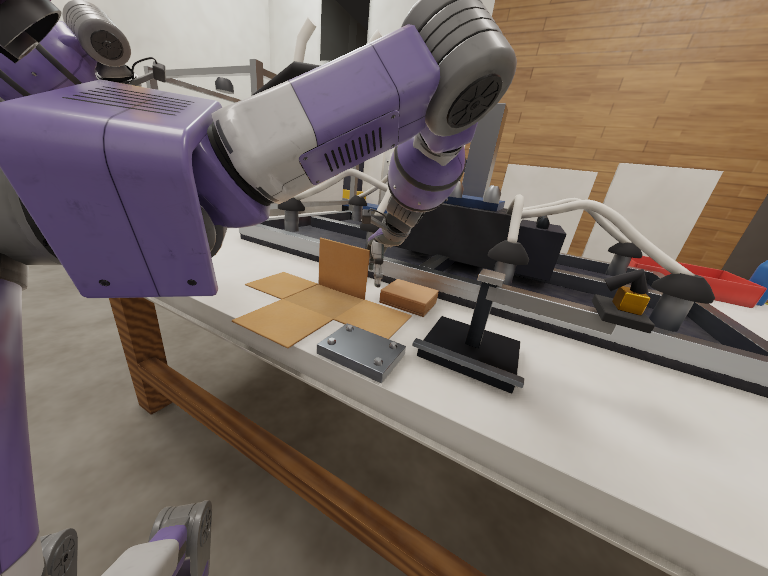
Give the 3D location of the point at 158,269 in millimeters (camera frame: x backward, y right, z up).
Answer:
(-232, -188, 15)

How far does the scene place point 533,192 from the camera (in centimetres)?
289.5

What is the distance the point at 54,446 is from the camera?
1.061 meters

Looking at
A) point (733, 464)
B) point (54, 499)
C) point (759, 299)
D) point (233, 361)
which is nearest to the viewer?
point (733, 464)

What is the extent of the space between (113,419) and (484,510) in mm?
1563

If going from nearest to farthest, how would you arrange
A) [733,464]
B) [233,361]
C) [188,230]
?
[188,230] → [733,464] → [233,361]

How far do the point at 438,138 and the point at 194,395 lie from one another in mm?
1167

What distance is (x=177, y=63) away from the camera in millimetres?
3915

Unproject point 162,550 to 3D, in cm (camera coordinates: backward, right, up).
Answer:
(-40.0, -31.8, -37.7)

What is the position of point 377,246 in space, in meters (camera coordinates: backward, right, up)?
(-0.650, -0.015, 0.097)

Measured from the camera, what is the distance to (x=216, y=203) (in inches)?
9.76

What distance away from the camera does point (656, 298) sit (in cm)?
89.0

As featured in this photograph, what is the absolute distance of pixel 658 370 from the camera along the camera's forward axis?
610mm

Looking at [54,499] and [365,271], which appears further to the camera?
[54,499]

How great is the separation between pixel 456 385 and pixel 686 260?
4.487 m

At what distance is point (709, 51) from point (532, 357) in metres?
4.440

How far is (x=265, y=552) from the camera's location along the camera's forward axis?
0.849 meters

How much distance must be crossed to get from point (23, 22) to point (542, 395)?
751mm

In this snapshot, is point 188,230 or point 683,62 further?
point 683,62

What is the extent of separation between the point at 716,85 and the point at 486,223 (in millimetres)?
4017

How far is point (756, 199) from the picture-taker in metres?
2.918

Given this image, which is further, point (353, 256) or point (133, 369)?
point (133, 369)

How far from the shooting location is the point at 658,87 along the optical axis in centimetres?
300.7
